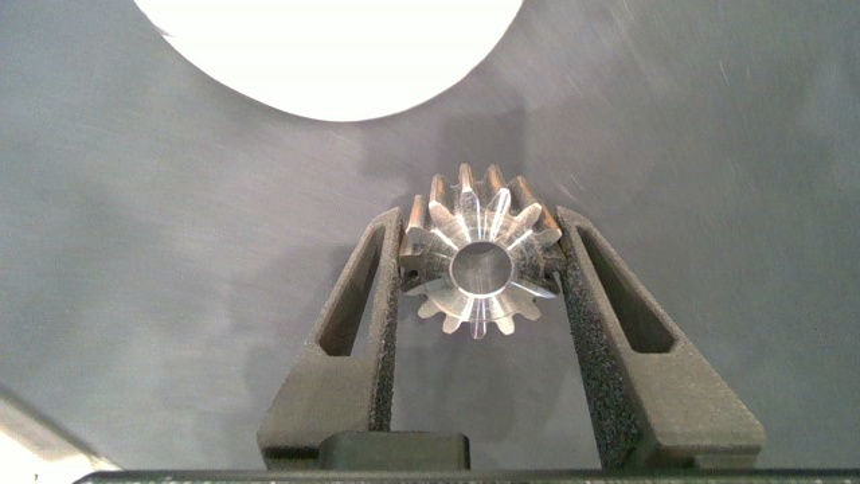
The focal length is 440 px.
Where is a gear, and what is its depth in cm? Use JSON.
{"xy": [481, 257], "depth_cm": 11.2}
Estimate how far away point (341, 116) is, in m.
0.153
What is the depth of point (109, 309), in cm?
18.4
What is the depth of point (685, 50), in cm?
14.5
